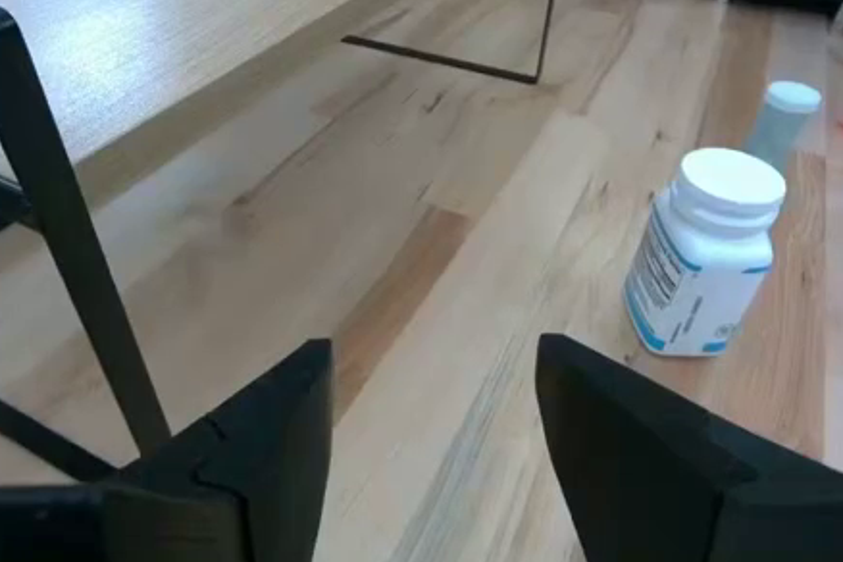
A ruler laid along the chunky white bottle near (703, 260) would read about 93 millimeters.
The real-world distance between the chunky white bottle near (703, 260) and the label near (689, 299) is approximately 20 millimeters.
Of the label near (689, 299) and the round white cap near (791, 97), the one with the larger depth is the round white cap.
